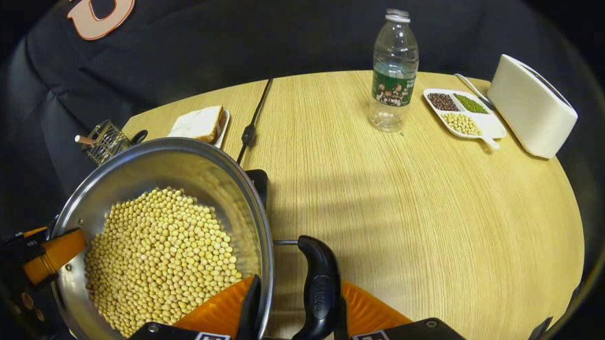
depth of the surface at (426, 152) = 33.6 centimetres.
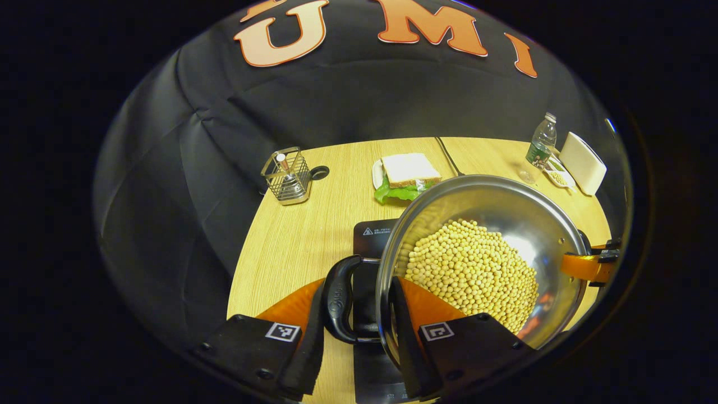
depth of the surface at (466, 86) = 35.5 centimetres.
